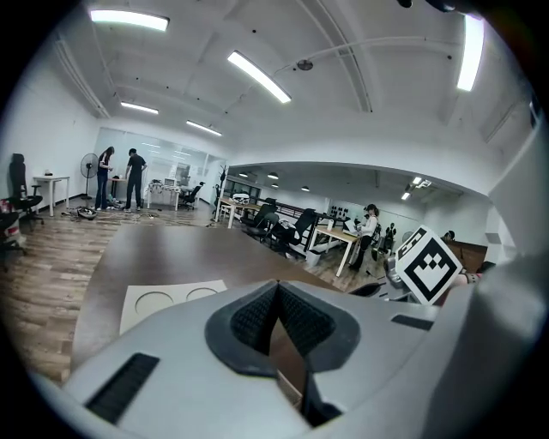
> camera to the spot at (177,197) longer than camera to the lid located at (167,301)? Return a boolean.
True
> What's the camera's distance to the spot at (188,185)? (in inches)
168.8 inches, roughly.
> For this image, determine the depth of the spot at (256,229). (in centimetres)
Somewhere near 251.4 centimetres.
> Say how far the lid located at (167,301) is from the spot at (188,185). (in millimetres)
They're about 5306 millimetres apart.
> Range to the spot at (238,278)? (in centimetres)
I'd estimate 43.5 centimetres.
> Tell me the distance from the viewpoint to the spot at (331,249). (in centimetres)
384.1 centimetres or so.
